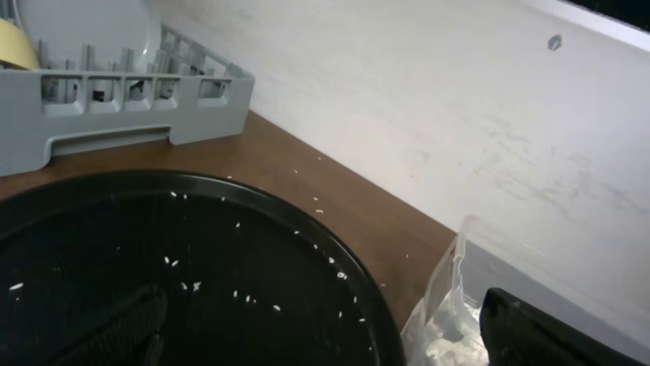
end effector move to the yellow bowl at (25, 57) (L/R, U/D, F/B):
Left by 30.2 centimeters, up by 4.9 centimeters, forward by 28.0 centimeters
